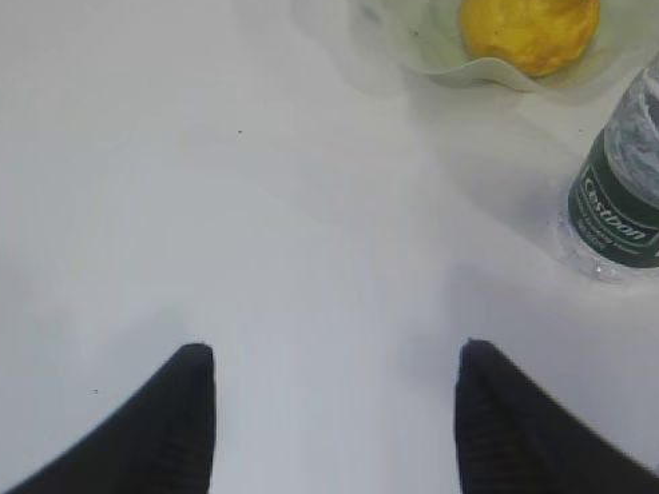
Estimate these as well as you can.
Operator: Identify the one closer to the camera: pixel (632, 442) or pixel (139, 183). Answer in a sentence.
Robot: The nearer one is pixel (632, 442).
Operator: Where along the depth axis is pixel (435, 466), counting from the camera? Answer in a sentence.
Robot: Its depth is about 300 millimeters.
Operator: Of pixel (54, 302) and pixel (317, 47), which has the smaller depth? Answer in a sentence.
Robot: Pixel (54, 302) is in front.
